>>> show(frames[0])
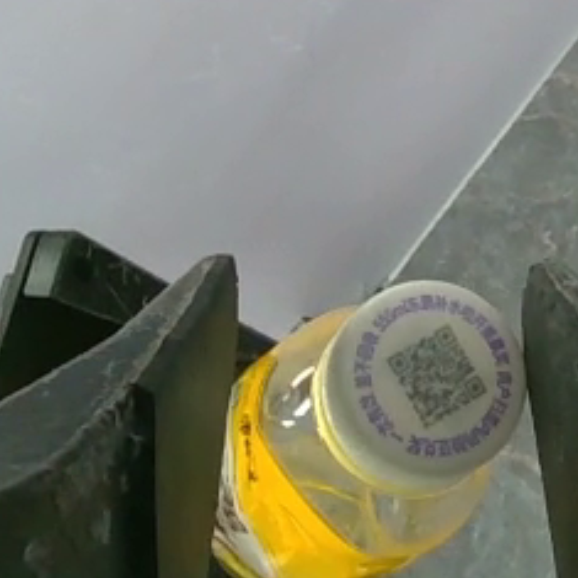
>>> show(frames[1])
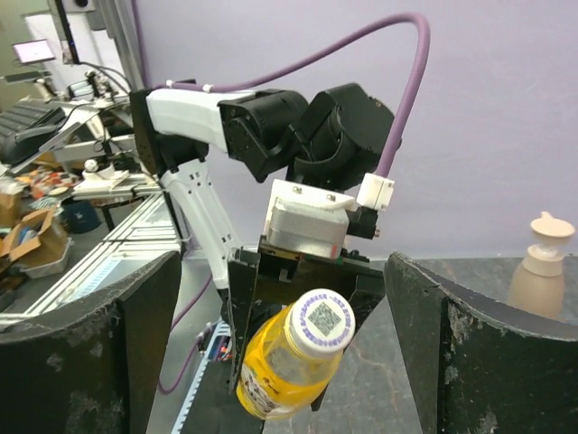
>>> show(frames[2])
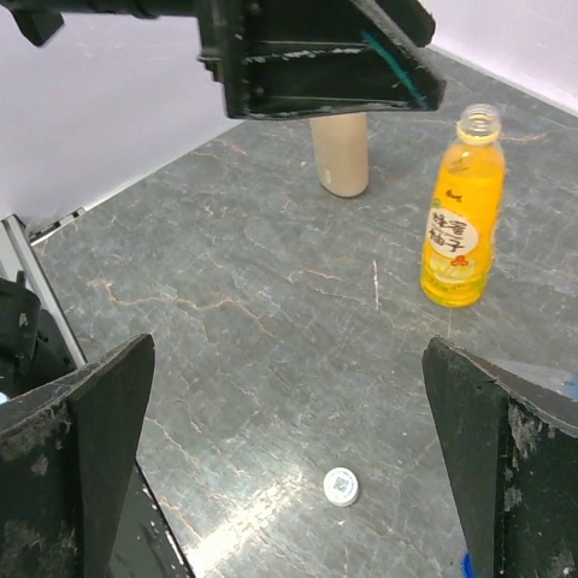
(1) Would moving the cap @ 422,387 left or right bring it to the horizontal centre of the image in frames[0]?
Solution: left
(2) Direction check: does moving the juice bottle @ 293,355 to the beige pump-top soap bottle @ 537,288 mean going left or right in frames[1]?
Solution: right
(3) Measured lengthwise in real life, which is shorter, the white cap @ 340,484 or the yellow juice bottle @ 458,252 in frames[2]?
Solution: the white cap
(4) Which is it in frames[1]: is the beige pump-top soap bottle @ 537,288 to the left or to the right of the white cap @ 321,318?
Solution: right
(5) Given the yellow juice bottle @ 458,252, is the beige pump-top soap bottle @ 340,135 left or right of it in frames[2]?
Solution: left
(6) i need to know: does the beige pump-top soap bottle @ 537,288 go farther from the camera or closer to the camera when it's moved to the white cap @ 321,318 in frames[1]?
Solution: closer
